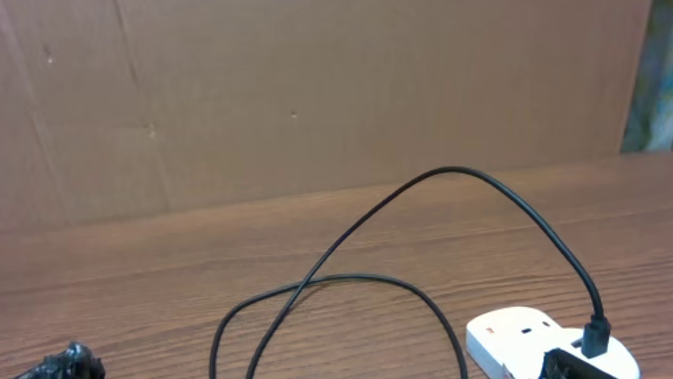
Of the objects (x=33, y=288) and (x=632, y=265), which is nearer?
(x=632, y=265)

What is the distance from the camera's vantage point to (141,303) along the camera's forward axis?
43.1 centimetres

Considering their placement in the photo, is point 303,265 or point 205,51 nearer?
point 303,265

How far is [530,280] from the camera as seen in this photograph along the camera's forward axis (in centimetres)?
40.9

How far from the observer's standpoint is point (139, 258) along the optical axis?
51.2 cm

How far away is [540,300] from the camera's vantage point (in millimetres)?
382

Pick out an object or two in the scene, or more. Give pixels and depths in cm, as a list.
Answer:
- brown cardboard wall [301,75]: 58.2 cm
- socket [521,340]: 30.6 cm

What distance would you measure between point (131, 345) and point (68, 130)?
346mm

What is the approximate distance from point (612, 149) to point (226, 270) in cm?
57.7

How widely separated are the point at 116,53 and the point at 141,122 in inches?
3.47

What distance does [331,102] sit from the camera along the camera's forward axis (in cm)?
59.8

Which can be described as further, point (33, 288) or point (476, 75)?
point (476, 75)

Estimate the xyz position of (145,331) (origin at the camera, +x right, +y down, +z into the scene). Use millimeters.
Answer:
(-174, 129, 390)

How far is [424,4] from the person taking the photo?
1.847 ft

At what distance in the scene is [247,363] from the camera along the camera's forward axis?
343 mm

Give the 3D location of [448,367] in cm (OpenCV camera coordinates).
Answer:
(8.3, 13.1, 32.1)

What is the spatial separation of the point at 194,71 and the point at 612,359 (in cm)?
52.7

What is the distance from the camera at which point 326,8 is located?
1.818 ft
